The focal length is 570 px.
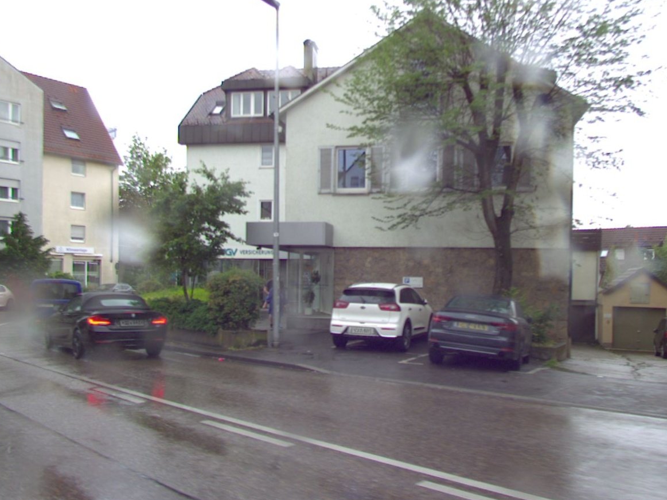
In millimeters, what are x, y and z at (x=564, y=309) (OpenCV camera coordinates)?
(6718, 1697, 16364)

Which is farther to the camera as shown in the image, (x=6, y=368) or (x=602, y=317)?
(x=602, y=317)

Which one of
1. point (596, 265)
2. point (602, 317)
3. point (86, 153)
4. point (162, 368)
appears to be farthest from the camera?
point (86, 153)

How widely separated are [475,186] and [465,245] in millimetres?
3077

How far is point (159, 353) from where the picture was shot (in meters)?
12.2

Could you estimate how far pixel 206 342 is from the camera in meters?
13.9

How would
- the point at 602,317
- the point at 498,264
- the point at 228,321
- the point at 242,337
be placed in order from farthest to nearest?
1. the point at 602,317
2. the point at 498,264
3. the point at 228,321
4. the point at 242,337

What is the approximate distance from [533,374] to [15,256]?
122ft

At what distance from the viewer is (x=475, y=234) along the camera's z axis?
16.8m

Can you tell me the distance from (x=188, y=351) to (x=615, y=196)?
11733 millimetres

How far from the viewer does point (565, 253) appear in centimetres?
1642

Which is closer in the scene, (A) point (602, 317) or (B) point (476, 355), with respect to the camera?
(B) point (476, 355)

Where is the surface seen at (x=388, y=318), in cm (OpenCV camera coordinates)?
(124, 150, 1274)

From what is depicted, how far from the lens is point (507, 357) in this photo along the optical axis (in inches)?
400

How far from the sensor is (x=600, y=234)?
30.7 metres

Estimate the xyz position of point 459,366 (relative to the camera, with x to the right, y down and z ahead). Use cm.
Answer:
(231, 205, 1026)

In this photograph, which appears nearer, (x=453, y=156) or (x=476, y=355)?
(x=476, y=355)

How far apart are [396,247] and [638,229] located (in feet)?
172

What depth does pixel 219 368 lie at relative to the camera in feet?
44.3

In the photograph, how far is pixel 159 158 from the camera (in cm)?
5652

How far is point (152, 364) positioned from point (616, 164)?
12.0 metres

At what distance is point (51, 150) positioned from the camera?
4596cm

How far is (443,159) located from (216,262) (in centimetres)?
723
